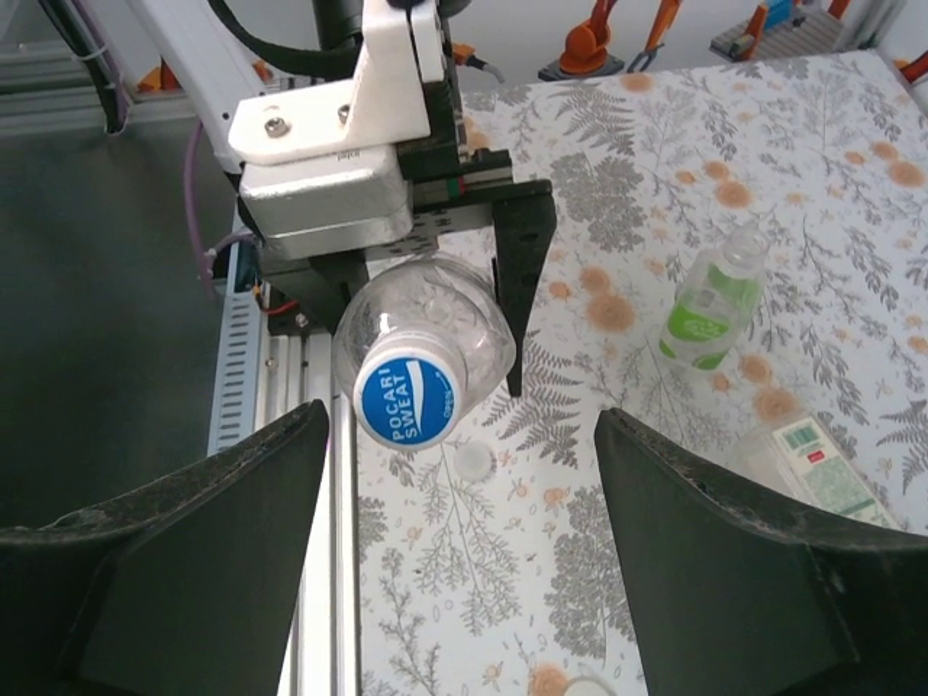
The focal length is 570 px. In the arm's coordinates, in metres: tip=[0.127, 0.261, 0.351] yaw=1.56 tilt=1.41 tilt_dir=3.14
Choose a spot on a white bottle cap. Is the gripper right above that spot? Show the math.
White bottle cap: pixel (411, 383)
Spot straight below the gripper: (460, 420)
Offset right in the picture ≈ -0.012 m
Offset up in the picture ≈ 0.008 m
Picture right, in the arm's axes = (cos(yaw), sin(yaw)) = (cos(1.56), sin(1.56)) = (0.011, 1.000)
Picture up, in the arm's axes = (-sin(yaw), cos(yaw)) = (-1.000, 0.011)
Move = offset right × picture right + offset up × picture up = -0.012 × (0.011, 1.000) + 0.008 × (-1.000, 0.011) = (-0.008, -0.012) m
Target = tip + move = (0.127, 0.261) + (-0.008, -0.012) = (0.119, 0.249) m
Distance to move = √((-0.008)² + (-0.012)²) = 0.014 m
Lined up (within 0.02 m)? 0.014 < 0.02, so yes
